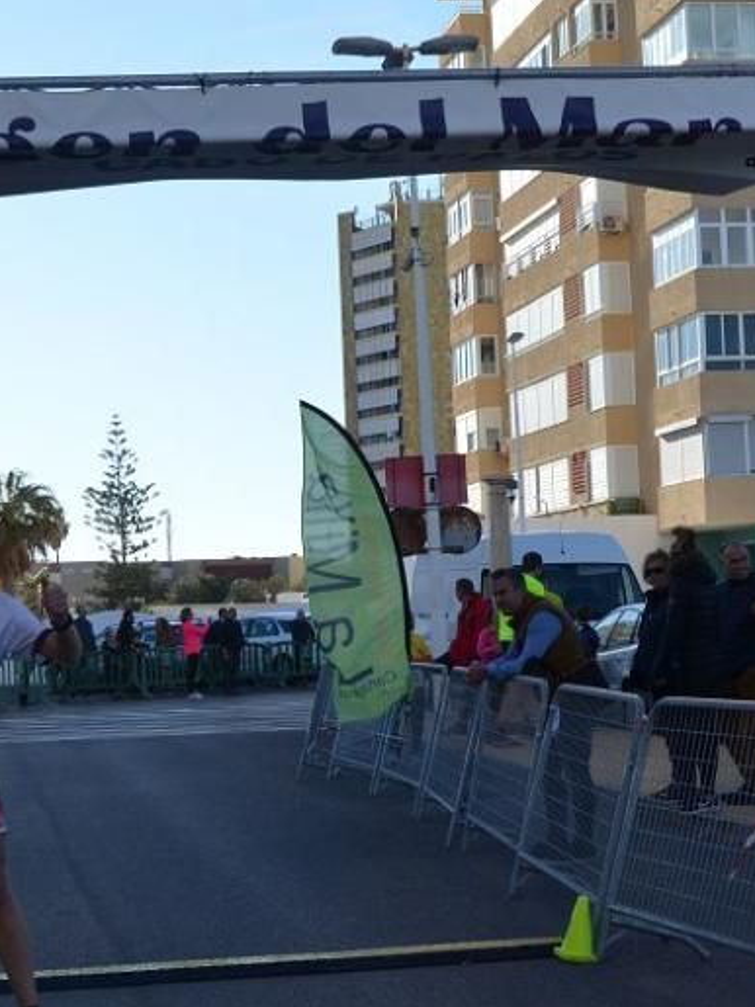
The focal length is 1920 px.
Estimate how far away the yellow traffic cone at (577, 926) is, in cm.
853.9
